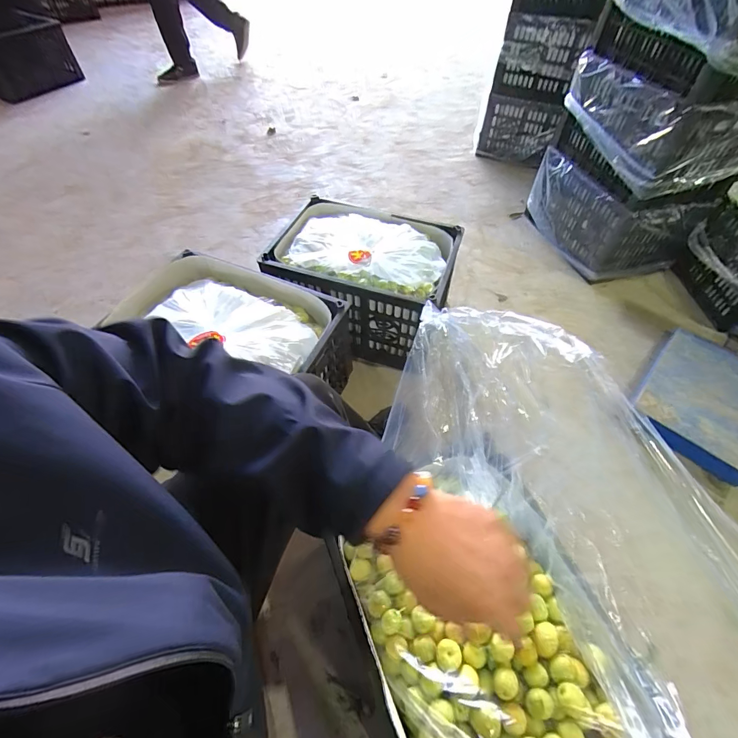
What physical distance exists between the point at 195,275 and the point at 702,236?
5.214 ft

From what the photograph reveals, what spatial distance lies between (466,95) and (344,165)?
1055mm

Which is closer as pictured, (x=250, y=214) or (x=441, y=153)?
(x=250, y=214)

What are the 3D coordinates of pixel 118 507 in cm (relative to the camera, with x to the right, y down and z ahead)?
(-15.8, 8.7, 24.9)

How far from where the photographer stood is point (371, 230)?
1.073 m

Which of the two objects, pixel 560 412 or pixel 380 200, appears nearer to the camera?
pixel 560 412

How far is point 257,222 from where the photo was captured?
161.5cm

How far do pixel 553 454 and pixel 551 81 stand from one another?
5.937 feet

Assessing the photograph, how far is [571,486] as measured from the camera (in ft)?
1.505

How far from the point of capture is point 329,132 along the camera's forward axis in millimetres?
2161

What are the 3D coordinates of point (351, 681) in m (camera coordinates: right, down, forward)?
(-0.032, 0.581, 0.743)

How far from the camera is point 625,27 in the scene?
1054 mm

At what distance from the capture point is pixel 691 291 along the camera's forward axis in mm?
1363

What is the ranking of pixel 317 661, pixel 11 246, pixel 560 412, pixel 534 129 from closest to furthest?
1. pixel 560 412
2. pixel 317 661
3. pixel 11 246
4. pixel 534 129

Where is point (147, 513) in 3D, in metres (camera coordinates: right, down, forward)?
(-0.147, 0.095, 0.262)

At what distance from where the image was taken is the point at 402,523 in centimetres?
30.7

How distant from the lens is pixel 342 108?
224.1cm

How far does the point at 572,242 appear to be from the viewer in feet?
4.578

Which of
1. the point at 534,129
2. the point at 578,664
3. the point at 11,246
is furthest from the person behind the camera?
the point at 534,129

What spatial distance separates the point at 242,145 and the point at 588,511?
2312 millimetres

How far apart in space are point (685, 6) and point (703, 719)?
5.167 ft

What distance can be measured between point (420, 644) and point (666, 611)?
65.1 cm
